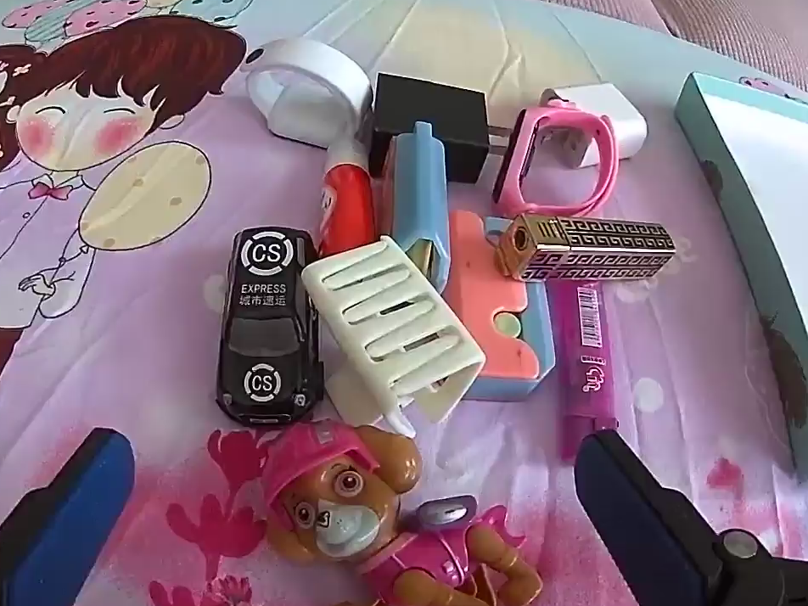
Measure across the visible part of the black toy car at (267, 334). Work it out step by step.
Physical size ≈ 6.6 cm
Edges: (264, 228), (271, 424)
Size in pixels = sqrt((271 - 264)^2 + (424 - 228)^2) = 196 px
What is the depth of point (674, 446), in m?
0.157
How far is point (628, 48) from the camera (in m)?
0.305
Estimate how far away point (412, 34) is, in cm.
29.3
